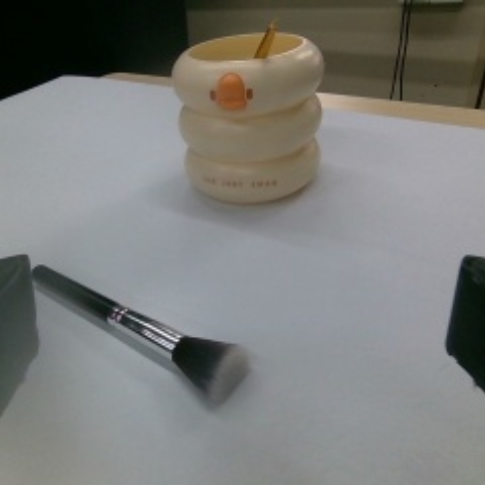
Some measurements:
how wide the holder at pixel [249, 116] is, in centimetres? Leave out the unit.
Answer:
9.5
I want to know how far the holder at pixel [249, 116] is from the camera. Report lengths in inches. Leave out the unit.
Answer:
10.8
